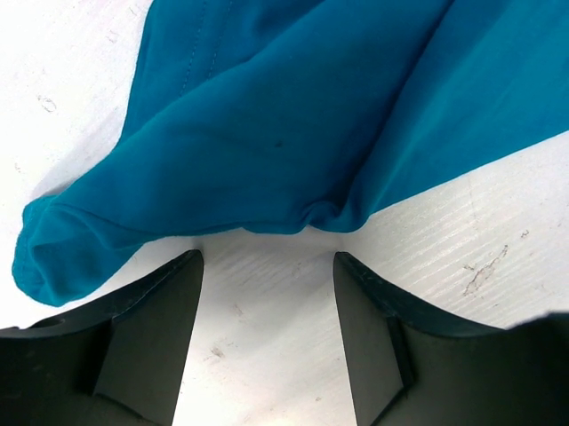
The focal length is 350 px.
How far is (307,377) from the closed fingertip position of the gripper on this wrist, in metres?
0.077

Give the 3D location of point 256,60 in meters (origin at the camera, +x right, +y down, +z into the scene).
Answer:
(-0.007, -0.046, 0.101)

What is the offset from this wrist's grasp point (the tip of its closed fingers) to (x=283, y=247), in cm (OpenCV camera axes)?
(0.6, -0.5, -0.3)

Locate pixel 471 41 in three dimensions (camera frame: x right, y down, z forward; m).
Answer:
(0.058, -0.054, 0.105)

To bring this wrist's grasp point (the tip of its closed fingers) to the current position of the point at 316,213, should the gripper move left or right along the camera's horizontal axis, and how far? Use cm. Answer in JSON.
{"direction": "right", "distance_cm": 1.9}

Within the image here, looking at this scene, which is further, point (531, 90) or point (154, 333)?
point (531, 90)

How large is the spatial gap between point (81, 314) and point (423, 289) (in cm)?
13.5

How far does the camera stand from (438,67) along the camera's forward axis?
0.356ft

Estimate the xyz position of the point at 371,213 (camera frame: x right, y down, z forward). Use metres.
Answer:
(0.035, -0.002, 0.135)

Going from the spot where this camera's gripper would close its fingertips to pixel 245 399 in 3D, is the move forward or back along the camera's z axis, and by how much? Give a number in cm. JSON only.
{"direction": "forward", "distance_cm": 4.0}

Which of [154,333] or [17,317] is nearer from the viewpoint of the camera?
[154,333]

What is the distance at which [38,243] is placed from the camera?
0.108 m

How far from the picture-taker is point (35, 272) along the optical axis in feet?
0.408

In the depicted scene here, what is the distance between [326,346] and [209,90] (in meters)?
0.131

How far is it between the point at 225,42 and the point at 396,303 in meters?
0.094

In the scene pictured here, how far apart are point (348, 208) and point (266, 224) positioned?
0.032 meters

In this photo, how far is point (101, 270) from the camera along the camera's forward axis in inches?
4.82

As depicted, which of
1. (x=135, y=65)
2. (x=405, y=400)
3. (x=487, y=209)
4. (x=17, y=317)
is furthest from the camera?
(x=17, y=317)

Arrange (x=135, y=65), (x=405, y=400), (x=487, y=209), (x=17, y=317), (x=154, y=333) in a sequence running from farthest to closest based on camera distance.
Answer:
1. (x=17, y=317)
2. (x=487, y=209)
3. (x=135, y=65)
4. (x=154, y=333)
5. (x=405, y=400)

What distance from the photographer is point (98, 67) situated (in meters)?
0.115

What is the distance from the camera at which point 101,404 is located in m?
0.068

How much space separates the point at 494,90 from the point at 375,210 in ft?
0.188

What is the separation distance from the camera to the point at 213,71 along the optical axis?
11.3 cm

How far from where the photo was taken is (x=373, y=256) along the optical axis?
14.8 cm

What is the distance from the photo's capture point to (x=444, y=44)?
10.6 centimetres

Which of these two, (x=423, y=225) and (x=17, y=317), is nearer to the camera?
(x=423, y=225)

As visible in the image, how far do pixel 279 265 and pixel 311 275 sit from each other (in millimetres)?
15
